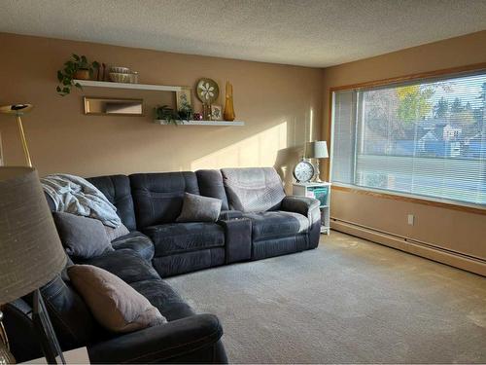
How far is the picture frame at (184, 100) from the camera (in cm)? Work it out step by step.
Opposite edges: (183, 87), (183, 109)
Physical size ≈ 28.1 cm
Size in the image = 109 - 87 = 22 px
Focal length ≈ 350 px
Depth = focal length * physical size / size in the image = 350 * 28.1 / 22 = 447.0 cm
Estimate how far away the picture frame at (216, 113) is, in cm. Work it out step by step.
Opposite edges: (216, 104), (216, 120)
Physical size ≈ 21.0 cm
Size in the image = 120 - 104 = 16 px
Depth = focal length * physical size / size in the image = 350 * 21.0 / 16 = 459.4 cm
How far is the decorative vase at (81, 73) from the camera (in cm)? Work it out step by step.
Opposite edges: (75, 74), (89, 74)
Physical size ≈ 15.7 cm
Size in the image = 89 - 75 = 14 px
Depth = focal length * physical size / size in the image = 350 * 15.7 / 14 = 392.5 cm
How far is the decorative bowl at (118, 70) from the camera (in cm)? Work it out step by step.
Opposite edges: (109, 69), (130, 70)
Physical size ≈ 23.4 cm
Size in the image = sqrt((130 - 109)^2 + (70 - 69)^2) = 21 px
Depth = focal length * physical size / size in the image = 350 * 23.4 / 21 = 390.0 cm
